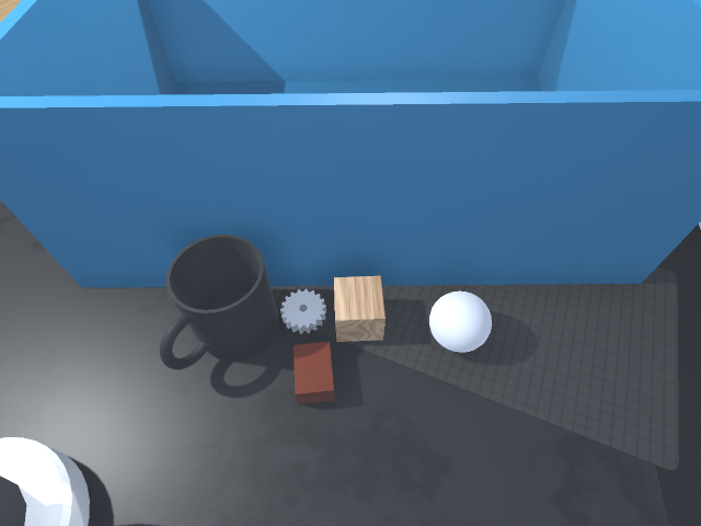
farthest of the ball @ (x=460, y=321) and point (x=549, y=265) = point (x=549, y=265)
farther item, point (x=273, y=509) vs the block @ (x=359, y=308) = the block @ (x=359, y=308)
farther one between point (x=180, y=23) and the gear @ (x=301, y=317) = point (x=180, y=23)
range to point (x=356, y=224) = 38.9 centimetres
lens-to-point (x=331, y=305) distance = 45.5 centimetres
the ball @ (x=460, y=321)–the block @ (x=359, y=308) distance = 9.0 centimetres
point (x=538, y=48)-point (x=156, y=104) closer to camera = point (x=156, y=104)
